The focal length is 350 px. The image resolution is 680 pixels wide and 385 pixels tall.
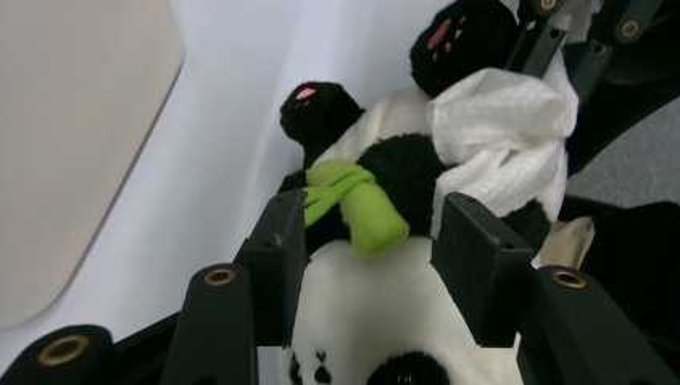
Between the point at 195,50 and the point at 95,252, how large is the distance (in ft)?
0.600

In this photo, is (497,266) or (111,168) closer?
(497,266)

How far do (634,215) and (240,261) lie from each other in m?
0.494

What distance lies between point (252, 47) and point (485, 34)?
228 millimetres

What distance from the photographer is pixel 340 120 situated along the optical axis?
0.198 metres

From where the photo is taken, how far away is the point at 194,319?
0.057 meters

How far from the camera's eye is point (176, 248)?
9.35 inches

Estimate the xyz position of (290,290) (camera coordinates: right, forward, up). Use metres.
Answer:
(-0.011, 0.081, -0.023)

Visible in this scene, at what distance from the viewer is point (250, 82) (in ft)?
0.971

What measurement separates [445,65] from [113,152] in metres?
0.210

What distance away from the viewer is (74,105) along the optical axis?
0.600 feet

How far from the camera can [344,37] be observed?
32.5 cm

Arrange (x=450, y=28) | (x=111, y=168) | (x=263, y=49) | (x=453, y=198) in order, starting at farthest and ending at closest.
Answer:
(x=263, y=49) → (x=111, y=168) → (x=450, y=28) → (x=453, y=198)

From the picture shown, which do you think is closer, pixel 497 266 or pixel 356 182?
pixel 497 266

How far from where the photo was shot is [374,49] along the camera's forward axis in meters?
0.323

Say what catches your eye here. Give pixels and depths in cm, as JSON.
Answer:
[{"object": "green bamboo sprig", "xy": [358, 206], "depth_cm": 14.1}]

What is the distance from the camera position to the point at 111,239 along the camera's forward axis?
0.772 ft

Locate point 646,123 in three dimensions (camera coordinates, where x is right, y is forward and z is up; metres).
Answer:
(1.066, 1.204, 0.241)
